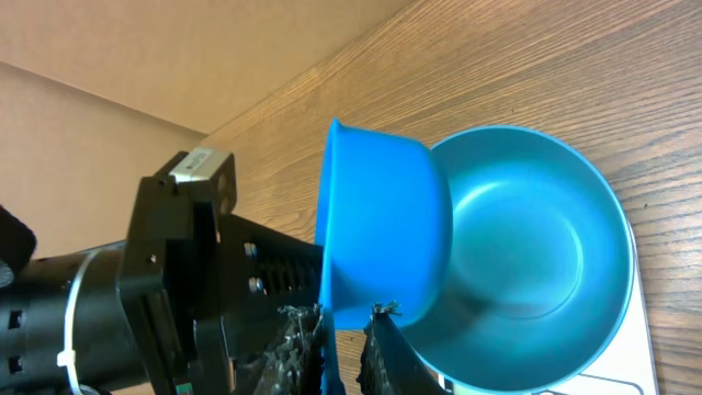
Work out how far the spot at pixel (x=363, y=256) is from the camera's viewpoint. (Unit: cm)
about 12.7 cm
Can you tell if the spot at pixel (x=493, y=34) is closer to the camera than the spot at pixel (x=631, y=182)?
no
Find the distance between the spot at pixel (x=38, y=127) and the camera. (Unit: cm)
about 70.1 cm
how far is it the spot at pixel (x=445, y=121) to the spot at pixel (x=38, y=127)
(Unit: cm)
about 78.9 cm
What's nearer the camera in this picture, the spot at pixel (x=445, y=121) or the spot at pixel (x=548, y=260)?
the spot at pixel (x=548, y=260)
